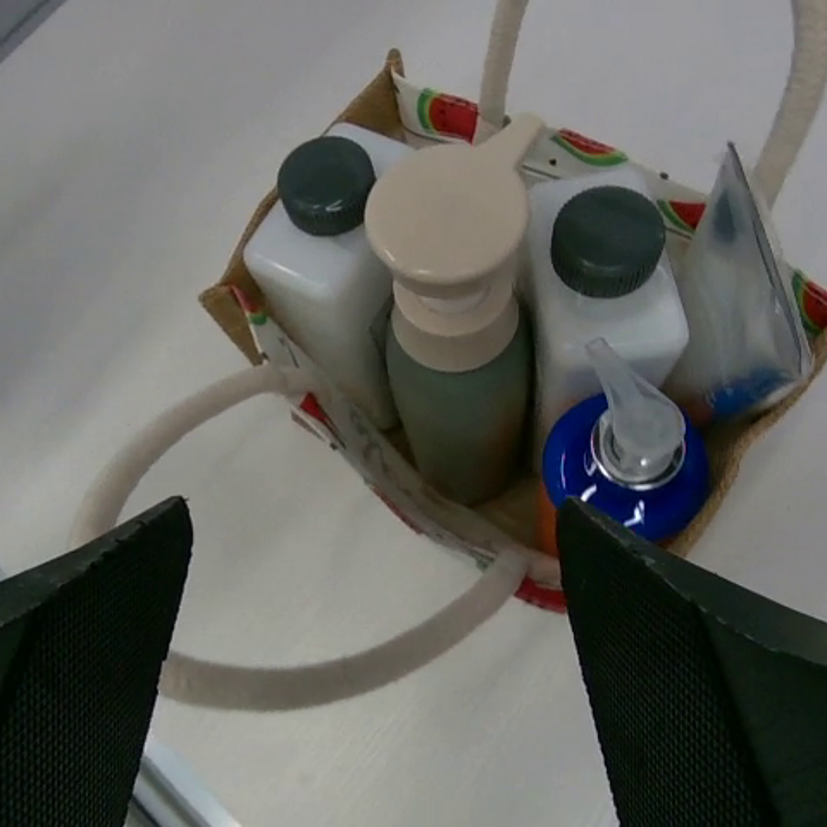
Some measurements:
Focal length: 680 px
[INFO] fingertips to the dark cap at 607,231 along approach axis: 10cm
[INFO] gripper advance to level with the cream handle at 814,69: 10cm
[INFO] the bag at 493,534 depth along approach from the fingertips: 10cm
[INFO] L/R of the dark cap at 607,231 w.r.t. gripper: right
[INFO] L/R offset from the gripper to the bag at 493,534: right: 6cm
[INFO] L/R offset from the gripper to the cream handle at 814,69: right: 12cm
